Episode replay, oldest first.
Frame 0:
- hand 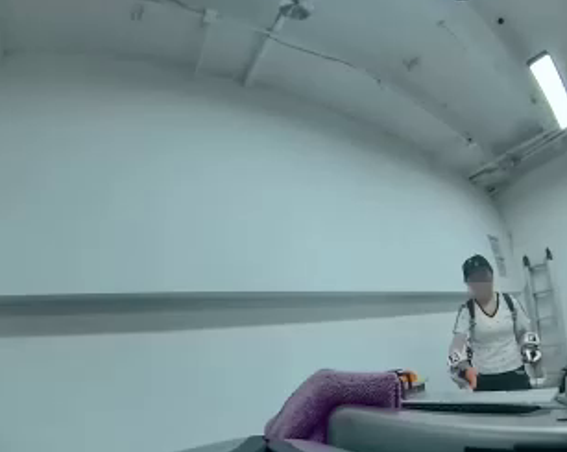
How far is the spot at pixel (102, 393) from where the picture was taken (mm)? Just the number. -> 932
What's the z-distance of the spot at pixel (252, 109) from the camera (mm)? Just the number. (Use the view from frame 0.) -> 1999
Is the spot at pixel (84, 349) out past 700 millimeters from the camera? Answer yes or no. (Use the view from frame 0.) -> Yes.
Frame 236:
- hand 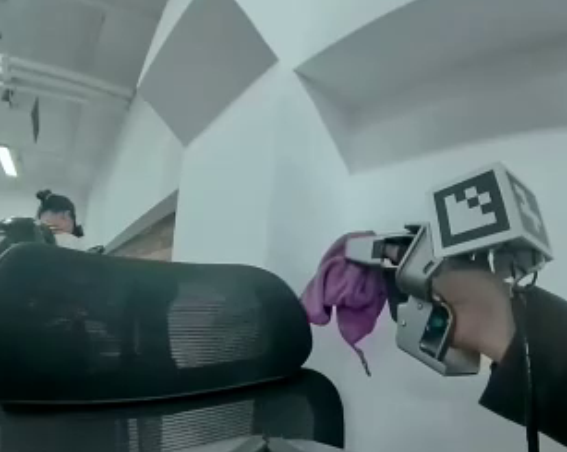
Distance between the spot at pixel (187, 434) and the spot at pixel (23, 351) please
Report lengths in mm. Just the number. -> 198
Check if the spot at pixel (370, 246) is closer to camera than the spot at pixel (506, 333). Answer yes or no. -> No.
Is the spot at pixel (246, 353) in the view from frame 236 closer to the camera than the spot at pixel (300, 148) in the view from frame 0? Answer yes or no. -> Yes.
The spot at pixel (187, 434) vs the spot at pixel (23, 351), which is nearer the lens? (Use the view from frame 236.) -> spot at pixel (23, 351)
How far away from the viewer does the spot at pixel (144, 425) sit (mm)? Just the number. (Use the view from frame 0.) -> 945
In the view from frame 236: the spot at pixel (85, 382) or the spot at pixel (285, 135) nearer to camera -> spot at pixel (85, 382)
